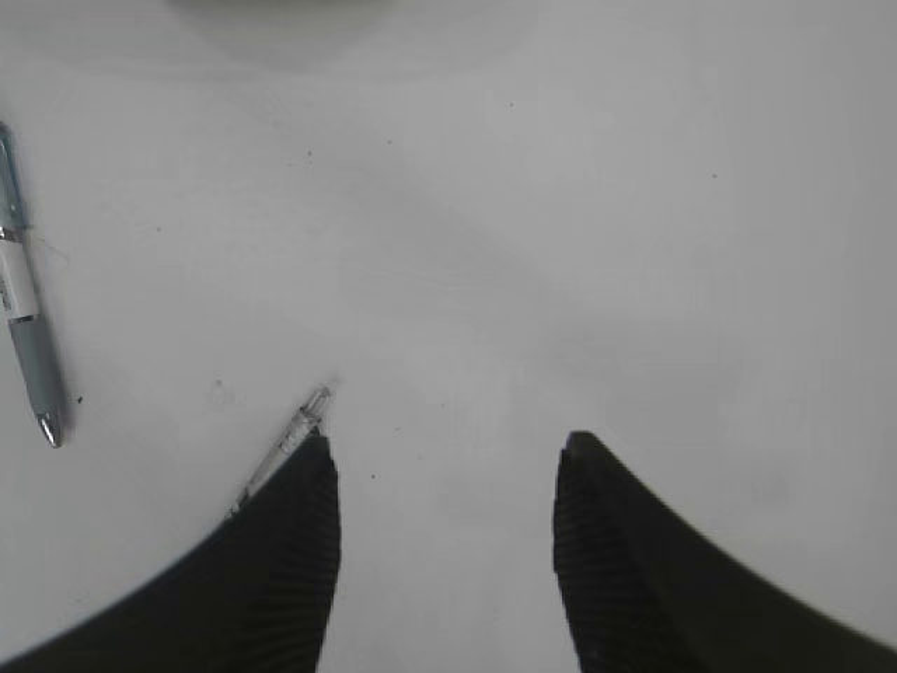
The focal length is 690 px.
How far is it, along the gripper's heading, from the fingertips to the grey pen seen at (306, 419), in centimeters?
Approximately 16 cm.
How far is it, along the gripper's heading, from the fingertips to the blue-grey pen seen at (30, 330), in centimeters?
Approximately 16 cm.
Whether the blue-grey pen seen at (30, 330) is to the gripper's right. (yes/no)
no
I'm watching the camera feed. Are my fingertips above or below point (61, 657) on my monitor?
Above.
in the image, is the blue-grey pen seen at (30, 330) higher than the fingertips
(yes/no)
Yes.
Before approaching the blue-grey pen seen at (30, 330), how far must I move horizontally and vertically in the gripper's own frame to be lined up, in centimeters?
Left 16 cm; down 5 cm.
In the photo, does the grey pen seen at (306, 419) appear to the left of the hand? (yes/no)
yes
